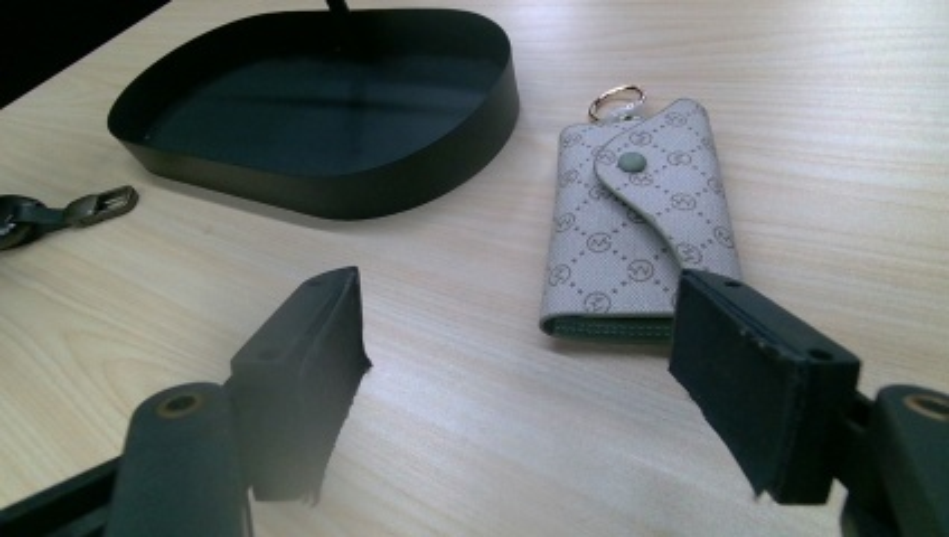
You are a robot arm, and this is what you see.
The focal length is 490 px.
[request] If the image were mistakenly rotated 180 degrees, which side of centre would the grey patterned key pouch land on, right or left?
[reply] left
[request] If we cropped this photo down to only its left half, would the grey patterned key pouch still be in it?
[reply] no
